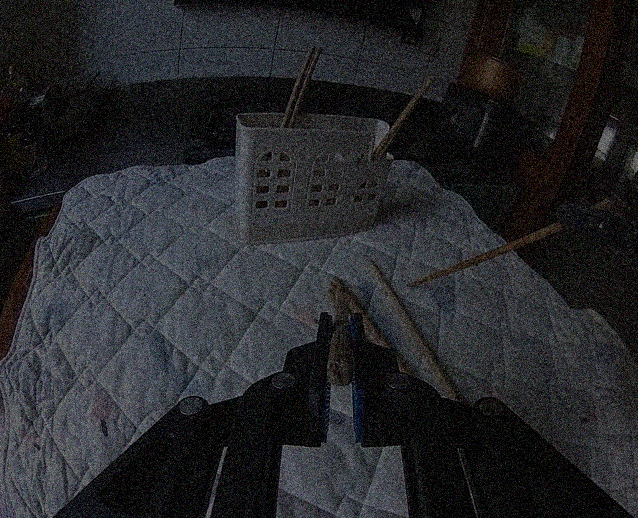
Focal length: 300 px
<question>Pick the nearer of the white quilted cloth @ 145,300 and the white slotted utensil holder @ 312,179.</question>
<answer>The white quilted cloth is closest.</answer>
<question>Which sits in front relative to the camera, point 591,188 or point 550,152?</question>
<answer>Point 550,152 is nearer the lens.</answer>
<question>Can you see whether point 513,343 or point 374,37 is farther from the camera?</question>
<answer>Farther: point 374,37</answer>
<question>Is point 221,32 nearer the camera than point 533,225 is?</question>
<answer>Yep</answer>
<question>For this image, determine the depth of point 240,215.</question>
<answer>About 0.344 m from the camera.</answer>
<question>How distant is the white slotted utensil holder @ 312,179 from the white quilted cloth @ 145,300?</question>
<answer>Close to 0.226 m.</answer>
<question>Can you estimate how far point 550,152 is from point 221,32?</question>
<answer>About 1.256 m, straight-line.</answer>
